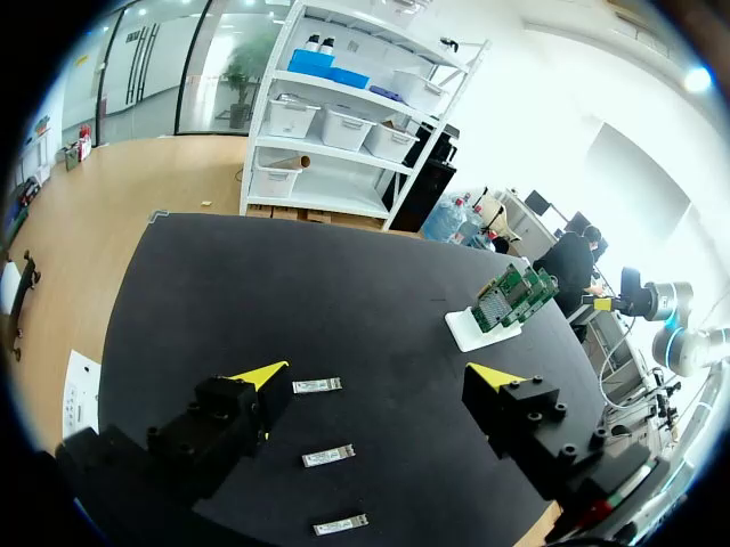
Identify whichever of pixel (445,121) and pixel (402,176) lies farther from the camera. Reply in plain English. Between pixel (445,121) and pixel (402,176), the one lying at greater depth is pixel (402,176).
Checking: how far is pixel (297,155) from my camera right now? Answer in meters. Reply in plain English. The range from the camera to pixel (297,155) is 1.30 m.
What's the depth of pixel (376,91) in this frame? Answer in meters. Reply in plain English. Along the camera's viewing axis, pixel (376,91) is 1.26 m out.
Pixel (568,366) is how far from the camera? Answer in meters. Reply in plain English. By my estimate, pixel (568,366) is 0.49 m from the camera.
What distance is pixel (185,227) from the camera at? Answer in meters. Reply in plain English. Pixel (185,227) has a depth from the camera of 0.29 m.
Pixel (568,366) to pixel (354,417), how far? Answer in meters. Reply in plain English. The Euclidean distance from pixel (568,366) to pixel (354,417) measures 0.64 m.
